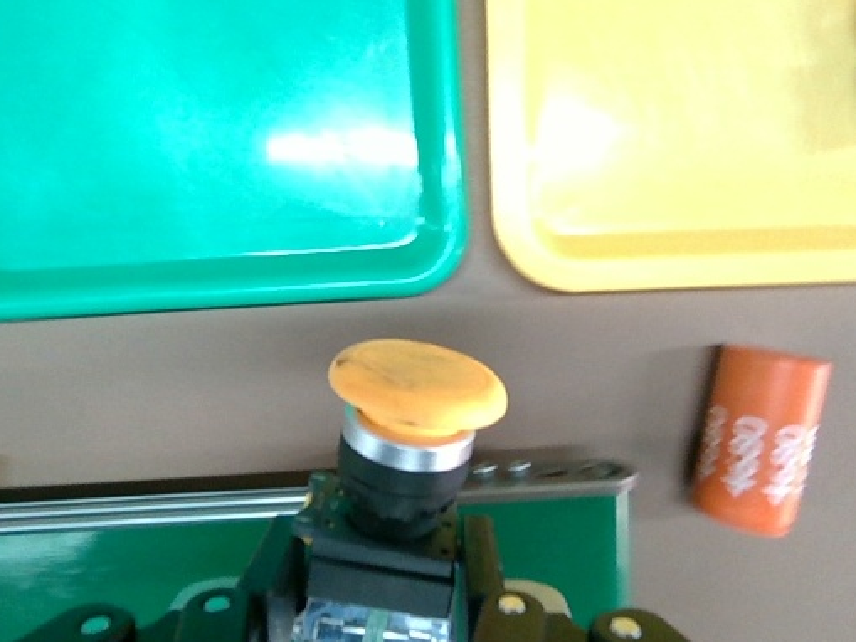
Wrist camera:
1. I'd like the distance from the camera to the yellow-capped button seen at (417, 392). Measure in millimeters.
141mm
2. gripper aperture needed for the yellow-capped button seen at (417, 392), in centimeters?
3.9cm
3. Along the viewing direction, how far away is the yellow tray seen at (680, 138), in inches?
12.0in
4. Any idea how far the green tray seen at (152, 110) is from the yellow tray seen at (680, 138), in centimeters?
24.6cm
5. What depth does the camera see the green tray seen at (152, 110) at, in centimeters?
29.8cm
